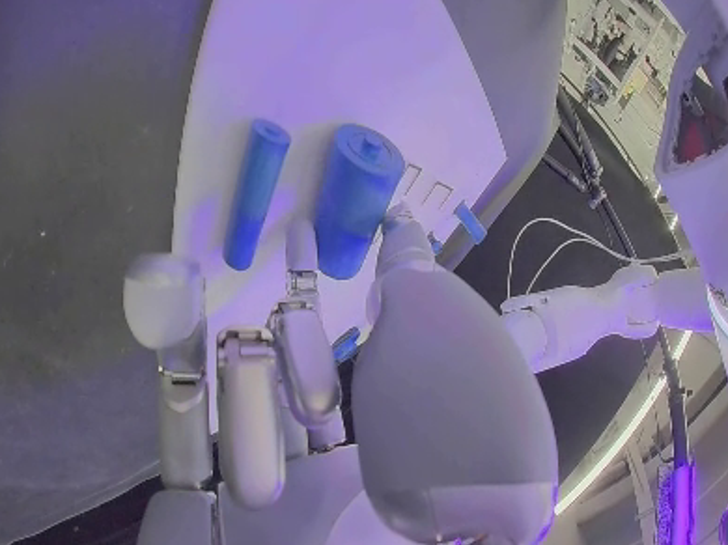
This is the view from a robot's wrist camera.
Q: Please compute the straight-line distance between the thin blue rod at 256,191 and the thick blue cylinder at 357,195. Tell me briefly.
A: About 0.041m.
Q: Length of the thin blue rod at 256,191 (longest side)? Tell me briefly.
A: 0.049m end to end.
